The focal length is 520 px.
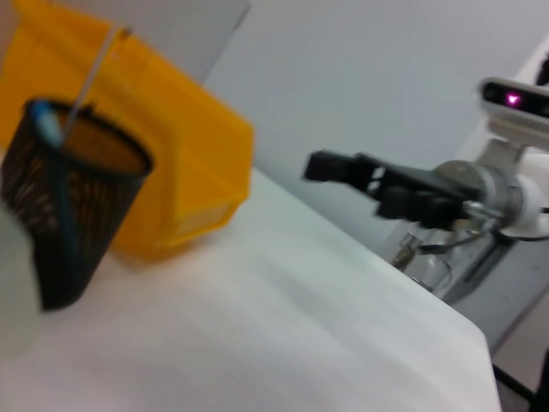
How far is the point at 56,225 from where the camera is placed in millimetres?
305

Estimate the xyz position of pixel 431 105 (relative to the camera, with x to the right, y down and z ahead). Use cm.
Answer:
(24.8, -15.6, 79.7)

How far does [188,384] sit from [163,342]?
3.8cm

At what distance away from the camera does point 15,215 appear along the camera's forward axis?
0.987 ft

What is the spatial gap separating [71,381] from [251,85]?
648 millimetres

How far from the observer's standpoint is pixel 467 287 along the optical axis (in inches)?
77.51

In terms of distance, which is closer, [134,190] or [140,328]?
[134,190]

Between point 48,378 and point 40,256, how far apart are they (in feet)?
0.229

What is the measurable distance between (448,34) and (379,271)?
0.362 metres

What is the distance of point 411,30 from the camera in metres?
0.786

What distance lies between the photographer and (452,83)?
785mm

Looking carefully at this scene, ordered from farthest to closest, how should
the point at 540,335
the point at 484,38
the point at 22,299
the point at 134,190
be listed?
the point at 540,335 → the point at 484,38 → the point at 134,190 → the point at 22,299

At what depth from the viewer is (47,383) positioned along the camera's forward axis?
11.38 inches

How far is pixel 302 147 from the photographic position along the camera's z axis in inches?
33.92

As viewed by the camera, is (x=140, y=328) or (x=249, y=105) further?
(x=249, y=105)

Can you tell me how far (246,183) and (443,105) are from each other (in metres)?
0.418

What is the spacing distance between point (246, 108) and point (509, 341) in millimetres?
2093

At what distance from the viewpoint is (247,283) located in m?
0.507

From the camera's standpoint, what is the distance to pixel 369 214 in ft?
2.798

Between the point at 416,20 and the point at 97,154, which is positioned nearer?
the point at 97,154

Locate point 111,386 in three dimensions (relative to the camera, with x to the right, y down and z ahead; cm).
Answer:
(-9.3, 10.6, 31.1)

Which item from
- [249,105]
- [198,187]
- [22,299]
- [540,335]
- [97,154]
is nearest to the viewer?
[22,299]

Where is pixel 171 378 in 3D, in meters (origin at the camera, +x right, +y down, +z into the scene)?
(-0.063, 0.111, 0.343)
